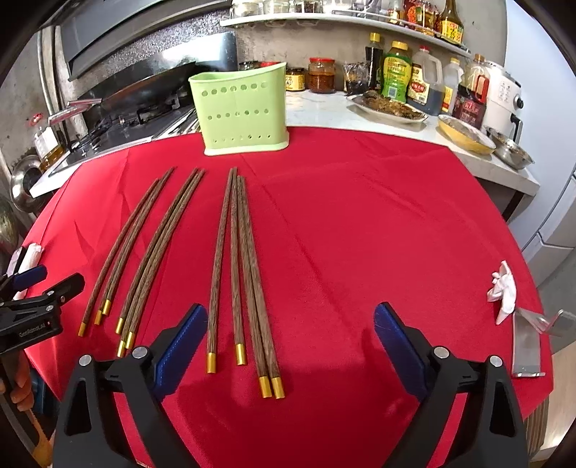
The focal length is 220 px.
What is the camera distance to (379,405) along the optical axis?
11.7cm

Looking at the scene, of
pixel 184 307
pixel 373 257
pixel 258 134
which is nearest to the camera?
pixel 184 307

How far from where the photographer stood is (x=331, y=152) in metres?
0.318

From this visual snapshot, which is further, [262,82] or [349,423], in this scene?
[262,82]

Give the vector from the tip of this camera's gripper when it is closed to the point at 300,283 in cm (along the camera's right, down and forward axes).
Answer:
(0.7, -0.5, 5.3)

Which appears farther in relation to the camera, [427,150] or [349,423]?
[427,150]

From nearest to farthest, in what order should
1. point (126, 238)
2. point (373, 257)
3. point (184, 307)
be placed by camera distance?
point (184, 307)
point (373, 257)
point (126, 238)

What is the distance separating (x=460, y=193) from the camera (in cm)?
25.9

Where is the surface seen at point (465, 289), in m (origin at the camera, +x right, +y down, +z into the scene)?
(0.175, 0.045, 0.167)

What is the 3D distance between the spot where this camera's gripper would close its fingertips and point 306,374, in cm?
5.6

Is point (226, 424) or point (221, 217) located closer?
point (226, 424)

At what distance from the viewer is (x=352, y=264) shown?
0.193m

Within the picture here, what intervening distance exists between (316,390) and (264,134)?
32.7 cm

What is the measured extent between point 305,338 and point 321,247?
0.087m

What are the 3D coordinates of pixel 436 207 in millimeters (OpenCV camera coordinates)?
(190, -50, 240)

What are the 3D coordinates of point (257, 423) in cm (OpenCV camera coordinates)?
(-2.2, 12.1, 11.4)

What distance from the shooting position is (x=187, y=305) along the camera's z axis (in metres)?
0.170

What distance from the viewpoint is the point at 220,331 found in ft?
0.516

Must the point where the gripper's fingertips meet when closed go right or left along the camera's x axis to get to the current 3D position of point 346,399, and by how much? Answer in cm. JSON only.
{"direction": "right", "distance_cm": 3.8}

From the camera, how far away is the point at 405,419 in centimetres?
10.7

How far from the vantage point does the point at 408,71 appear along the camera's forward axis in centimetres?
48.9

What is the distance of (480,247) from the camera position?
197 millimetres

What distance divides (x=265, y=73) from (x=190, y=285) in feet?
0.899

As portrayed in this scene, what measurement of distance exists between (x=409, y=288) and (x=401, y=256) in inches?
1.37

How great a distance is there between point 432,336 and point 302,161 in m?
0.270

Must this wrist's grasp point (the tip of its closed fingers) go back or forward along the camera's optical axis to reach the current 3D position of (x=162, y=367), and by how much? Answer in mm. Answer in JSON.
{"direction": "back", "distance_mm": 66}

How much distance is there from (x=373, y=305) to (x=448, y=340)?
3.13 inches
